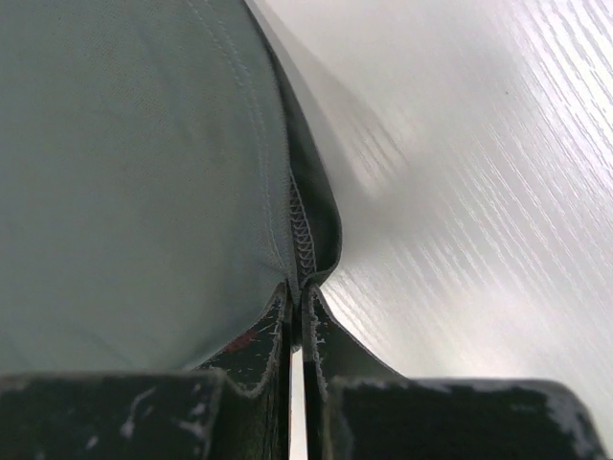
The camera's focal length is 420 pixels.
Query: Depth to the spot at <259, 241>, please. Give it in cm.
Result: 18.2 cm.
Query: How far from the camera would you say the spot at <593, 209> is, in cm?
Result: About 13.0 cm from the camera.
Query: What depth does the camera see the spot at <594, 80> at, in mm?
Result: I'd estimate 119 mm.
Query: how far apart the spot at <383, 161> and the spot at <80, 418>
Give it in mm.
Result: Best guess: 133 mm.
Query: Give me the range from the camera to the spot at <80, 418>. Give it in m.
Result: It's roughly 0.032 m from the lens.
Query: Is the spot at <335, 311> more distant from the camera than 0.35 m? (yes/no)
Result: No.
